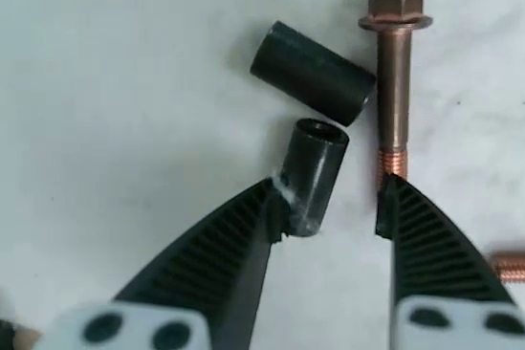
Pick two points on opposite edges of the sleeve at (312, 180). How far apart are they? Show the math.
Actual size ≈ 1.8 cm
Endpoints: (281, 170), (333, 187)
Size in pixels = √((333 − 281)² + (187 − 170)²) = 55 px
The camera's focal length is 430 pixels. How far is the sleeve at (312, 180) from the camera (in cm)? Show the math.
Distance from the camera = focal length × actual size ÷ size in pixels = 430 × 1.8 ÷ 55 = 14.1 cm
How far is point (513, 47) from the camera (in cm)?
13.8
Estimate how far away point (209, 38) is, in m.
0.142
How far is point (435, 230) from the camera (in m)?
0.104
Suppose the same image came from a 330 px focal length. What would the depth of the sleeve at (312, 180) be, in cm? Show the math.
Distance from the camera = focal length × actual size ÷ size in pixels = 330 × 1.8 ÷ 55 = 10.8 cm
